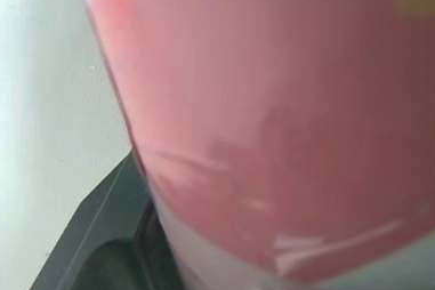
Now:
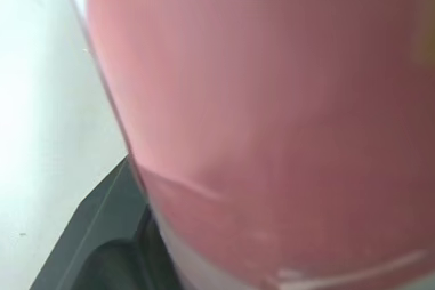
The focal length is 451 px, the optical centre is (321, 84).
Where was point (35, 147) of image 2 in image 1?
[21, 161]
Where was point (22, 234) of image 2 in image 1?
[13, 250]
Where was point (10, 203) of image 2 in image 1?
out of view
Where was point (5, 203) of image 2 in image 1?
out of view
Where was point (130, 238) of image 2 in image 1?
on the gripper
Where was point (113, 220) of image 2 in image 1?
on the gripper
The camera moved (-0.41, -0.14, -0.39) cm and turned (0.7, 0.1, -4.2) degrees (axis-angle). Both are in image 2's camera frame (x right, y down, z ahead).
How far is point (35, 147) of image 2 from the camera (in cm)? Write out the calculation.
Same point in image 1: (21, 161)
Lens distortion: too large to triangulate
Depth by eye ~ 14.1 cm
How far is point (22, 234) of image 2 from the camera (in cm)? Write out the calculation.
Same point in image 1: (13, 250)
Lens distortion: too large to triangulate
Depth by eye ~ 13.5 cm
